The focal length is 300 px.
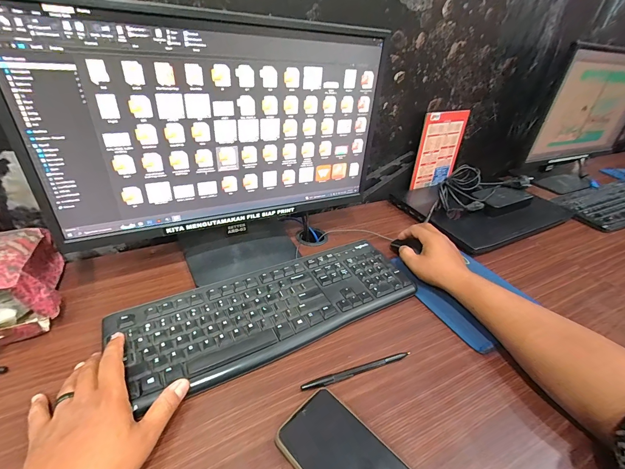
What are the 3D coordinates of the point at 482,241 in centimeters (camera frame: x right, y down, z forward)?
(38.7, 1.6, 68.9)

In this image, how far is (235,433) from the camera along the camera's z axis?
0.32m

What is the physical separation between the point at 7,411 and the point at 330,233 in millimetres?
523

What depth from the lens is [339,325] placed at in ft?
1.40

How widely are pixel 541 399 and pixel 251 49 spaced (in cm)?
57.0

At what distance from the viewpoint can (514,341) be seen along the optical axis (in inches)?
15.61

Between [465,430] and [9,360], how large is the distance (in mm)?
542

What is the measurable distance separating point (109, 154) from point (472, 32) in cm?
75.3

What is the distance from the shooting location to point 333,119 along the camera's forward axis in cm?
50.3

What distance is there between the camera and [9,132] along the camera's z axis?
331 millimetres

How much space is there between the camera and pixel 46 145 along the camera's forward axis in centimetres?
35.1

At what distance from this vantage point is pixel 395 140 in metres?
0.73

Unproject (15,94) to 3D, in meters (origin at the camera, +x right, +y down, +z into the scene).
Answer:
(-0.312, -0.148, 0.319)

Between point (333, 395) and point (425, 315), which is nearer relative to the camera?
point (333, 395)

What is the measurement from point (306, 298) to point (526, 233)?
56.5 centimetres

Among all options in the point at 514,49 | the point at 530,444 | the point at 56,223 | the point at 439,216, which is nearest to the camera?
the point at 530,444

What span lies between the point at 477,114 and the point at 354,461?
2.769ft

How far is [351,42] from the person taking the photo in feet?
1.50

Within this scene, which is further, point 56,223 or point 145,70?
point 56,223

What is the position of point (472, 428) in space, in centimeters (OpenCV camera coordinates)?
(18.0, 21.9, 34.2)

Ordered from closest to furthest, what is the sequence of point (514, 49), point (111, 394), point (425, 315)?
point (111, 394)
point (425, 315)
point (514, 49)

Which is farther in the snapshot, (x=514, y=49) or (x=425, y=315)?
(x=514, y=49)

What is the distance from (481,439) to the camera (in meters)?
0.33
